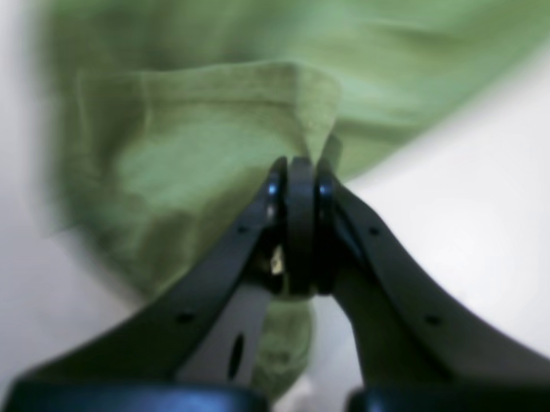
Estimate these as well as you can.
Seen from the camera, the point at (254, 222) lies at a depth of 8.8 centimetres.
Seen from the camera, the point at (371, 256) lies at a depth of 7.1 centimetres.
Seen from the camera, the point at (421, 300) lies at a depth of 5.8 centimetres.
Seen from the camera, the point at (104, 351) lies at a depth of 5.2 centimetres.
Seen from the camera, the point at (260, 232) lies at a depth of 8.4 centimetres.
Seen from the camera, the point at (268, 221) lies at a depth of 8.9 centimetres.
